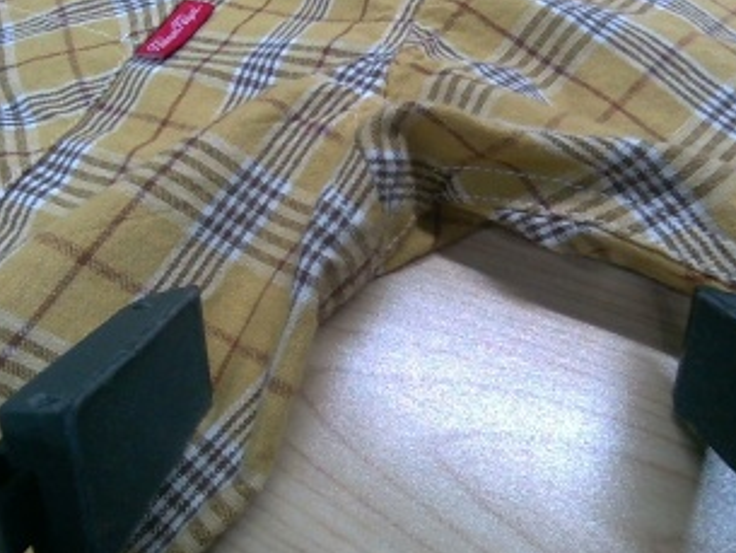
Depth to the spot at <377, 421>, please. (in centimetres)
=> 10 cm
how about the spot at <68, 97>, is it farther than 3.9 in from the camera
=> yes
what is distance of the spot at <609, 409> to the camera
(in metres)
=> 0.09 m
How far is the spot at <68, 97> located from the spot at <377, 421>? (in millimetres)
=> 113 mm
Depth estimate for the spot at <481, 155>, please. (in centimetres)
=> 11 cm
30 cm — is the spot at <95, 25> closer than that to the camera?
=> yes
